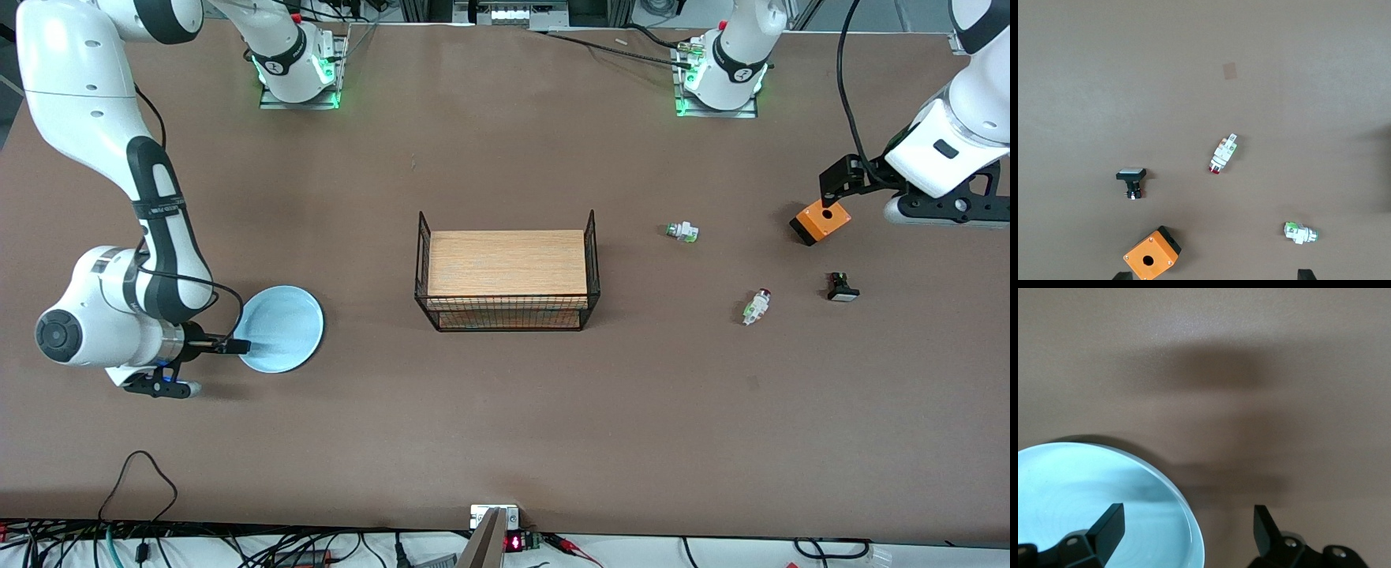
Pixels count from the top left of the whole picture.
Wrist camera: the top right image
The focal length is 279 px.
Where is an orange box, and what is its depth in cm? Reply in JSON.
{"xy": [1151, 253], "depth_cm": 53.4}
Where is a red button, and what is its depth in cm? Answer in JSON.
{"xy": [1224, 153], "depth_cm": 52.2}
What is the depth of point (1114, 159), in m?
0.57
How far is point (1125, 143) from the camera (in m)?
0.56
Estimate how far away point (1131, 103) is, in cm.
55.0
